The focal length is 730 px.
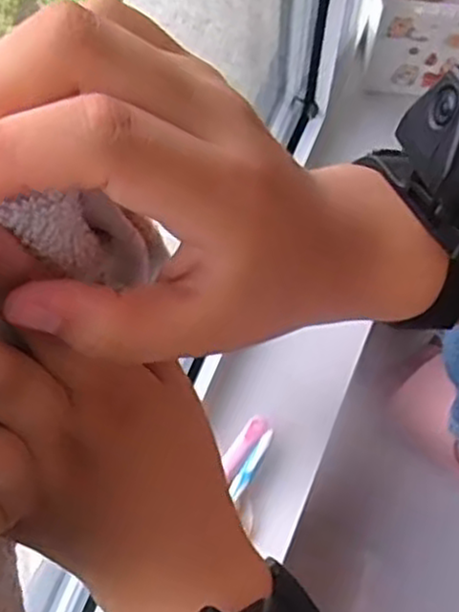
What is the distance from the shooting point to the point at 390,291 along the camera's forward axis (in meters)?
0.242

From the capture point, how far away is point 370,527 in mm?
1073

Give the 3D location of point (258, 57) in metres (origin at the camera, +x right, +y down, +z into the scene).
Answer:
(0.030, -0.247, 0.769)

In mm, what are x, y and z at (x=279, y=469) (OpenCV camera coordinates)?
(43, 140, 620)

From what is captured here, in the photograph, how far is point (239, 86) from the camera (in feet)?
2.603

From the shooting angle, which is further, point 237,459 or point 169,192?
point 237,459

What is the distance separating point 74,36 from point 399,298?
0.435 ft

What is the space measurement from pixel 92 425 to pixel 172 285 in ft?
0.186

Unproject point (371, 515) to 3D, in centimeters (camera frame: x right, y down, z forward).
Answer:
(21.6, 31.9, 108.3)

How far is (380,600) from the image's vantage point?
972 mm

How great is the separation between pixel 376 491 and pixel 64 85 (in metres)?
1.010

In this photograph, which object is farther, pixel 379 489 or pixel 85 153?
pixel 379 489

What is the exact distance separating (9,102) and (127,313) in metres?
0.056

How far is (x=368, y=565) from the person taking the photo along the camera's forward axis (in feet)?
3.379

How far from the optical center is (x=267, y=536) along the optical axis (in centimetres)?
59.6

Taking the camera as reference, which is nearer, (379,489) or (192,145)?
(192,145)

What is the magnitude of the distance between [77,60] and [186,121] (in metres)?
0.028

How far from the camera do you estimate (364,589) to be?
1.013m

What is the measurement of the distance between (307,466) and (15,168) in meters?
0.504

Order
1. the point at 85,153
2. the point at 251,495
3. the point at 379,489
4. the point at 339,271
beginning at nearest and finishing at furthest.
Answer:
the point at 85,153 < the point at 339,271 < the point at 251,495 < the point at 379,489

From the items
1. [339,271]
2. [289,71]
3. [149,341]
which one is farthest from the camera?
[289,71]

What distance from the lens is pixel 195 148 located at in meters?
0.174

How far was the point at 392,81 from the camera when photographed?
74.5 cm
